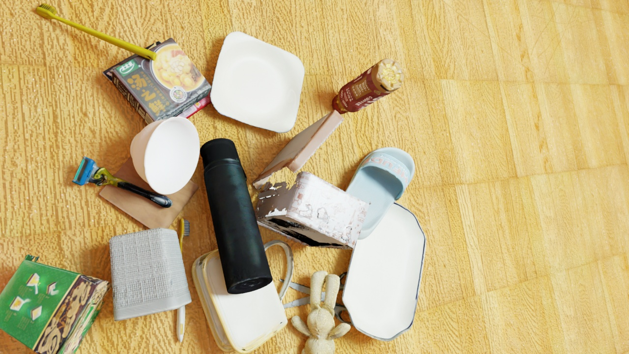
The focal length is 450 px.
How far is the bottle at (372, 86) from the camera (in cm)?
83.7
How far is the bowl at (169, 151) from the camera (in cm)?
68.0
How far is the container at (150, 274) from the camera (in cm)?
64.9
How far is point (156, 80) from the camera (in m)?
0.696
